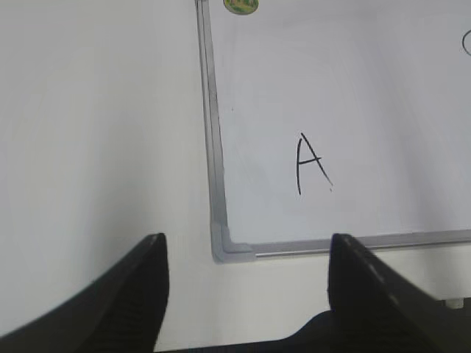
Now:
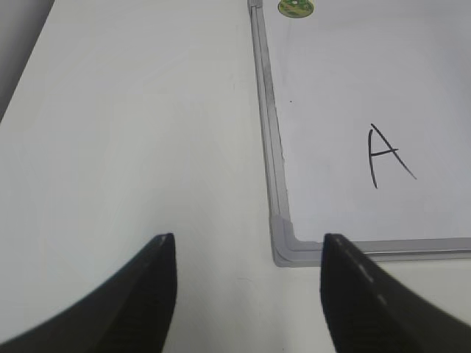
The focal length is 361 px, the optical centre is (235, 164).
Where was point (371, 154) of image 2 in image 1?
[298, 163]
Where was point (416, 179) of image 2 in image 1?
[332, 185]
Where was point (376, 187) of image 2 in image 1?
[300, 194]
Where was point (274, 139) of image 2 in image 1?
[216, 148]
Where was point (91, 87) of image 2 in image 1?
[38, 90]
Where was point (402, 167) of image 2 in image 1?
[323, 175]
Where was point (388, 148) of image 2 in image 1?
[313, 157]
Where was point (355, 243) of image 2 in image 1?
[279, 244]
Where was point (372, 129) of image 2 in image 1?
[301, 138]
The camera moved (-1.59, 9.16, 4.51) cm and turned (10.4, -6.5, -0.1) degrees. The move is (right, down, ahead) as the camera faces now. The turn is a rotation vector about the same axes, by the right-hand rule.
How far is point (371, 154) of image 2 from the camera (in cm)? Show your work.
Match in image 1: (298, 163)
Lens distortion: small
Without the rotation = (298, 163) rotated by (-10.4, 6.5, 0.1) degrees = (343, 230)
Parallax in y = 230 − 154 = 76 px
Pixels from centre = 230 − 164 = 66 px
Depth = (focal length × move down − pixels from centre × move ahead) ÷ parallax = (361 × 9.16 − 66 × 4.51) ÷ 76 = (3306.76 − 297.66) ÷ 76 = 3009.1 ÷ 76 = 39.6 cm
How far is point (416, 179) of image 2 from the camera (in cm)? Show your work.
Match in image 1: (332, 185)
Lens distortion: small
Without the rotation = (332, 185) rotated by (-10.4, 6.5, 0.1) degrees = (381, 255)
Parallax in y = 255 − 179 = 76 px
Pixels from centre = 255 − 164 = 91 px
Depth = (focal length × move down − pixels from centre × move ahead) ÷ parallax = (361 × 9.16 − 91 × 4.51) ÷ 76 = (3306.76 − 410.41) ÷ 76 = 2896.35 ÷ 76 = 38.1 cm
